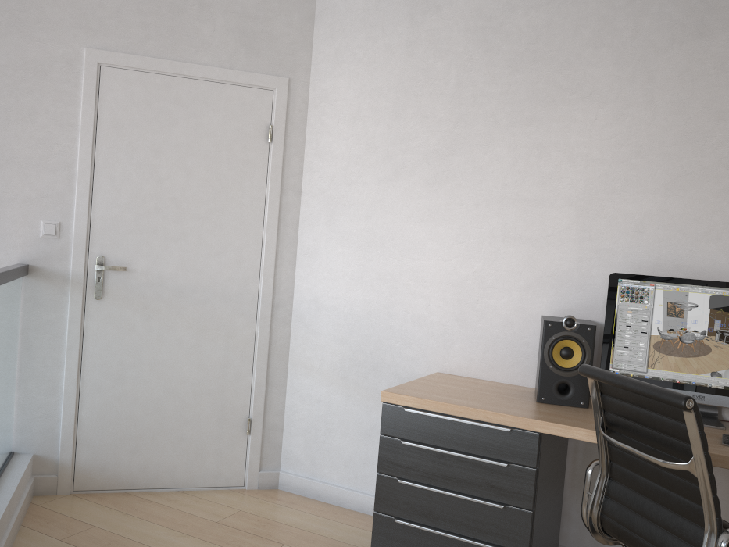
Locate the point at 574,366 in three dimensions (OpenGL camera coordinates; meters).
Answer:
(0.82, -0.36, -2.70)

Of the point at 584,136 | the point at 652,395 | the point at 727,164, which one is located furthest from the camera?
the point at 584,136

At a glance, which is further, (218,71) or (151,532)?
(218,71)

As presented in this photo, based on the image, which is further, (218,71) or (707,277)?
(218,71)

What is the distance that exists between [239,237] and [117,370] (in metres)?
0.88

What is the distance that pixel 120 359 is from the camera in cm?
338

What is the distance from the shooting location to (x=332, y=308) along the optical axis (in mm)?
3510

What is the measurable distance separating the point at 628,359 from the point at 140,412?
228 centimetres

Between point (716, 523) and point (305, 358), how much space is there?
7.11ft

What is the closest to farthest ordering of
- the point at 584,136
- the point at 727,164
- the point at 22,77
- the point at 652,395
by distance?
1. the point at 652,395
2. the point at 727,164
3. the point at 584,136
4. the point at 22,77

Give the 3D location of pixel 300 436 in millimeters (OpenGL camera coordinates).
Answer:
(-333, -846, -3596)

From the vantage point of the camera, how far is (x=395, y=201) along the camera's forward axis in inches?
132

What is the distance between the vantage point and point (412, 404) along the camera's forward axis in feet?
8.71

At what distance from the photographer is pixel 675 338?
2633 mm

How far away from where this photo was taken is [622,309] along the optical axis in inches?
107

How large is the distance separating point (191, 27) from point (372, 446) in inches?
87.9

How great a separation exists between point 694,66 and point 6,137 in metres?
2.98

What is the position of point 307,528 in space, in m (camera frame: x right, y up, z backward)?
(-0.26, -1.17, -3.17)

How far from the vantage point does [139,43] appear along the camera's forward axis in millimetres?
3314

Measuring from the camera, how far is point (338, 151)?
3495 millimetres

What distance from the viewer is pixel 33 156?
10.5ft

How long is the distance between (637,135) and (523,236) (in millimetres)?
617

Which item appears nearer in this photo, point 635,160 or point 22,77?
point 635,160
